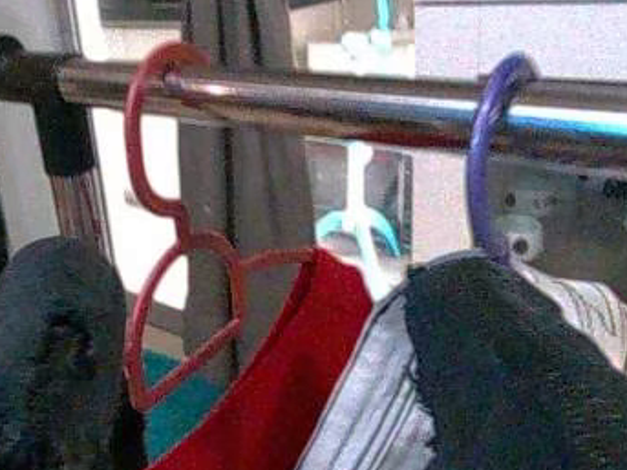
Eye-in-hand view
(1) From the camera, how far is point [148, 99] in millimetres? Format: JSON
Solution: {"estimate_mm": 282}
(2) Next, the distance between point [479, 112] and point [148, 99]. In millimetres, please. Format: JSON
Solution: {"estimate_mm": 141}
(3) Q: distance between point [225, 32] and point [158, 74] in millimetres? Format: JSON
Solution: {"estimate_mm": 1003}
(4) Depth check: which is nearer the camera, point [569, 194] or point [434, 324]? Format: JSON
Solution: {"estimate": "point [434, 324]"}
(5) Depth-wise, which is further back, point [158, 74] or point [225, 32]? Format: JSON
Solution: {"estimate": "point [225, 32]"}
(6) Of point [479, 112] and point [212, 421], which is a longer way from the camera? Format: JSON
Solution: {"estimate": "point [212, 421]"}
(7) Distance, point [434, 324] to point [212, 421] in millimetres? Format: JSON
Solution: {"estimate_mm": 193}
